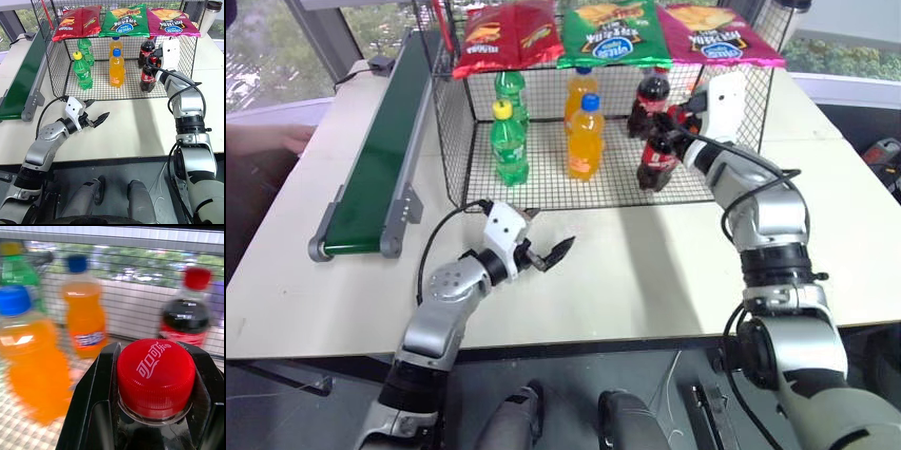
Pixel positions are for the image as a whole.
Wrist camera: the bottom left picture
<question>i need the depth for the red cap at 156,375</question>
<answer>roughly 0.07 metres</answer>
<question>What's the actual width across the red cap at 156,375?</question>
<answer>roughly 0.03 metres</answer>
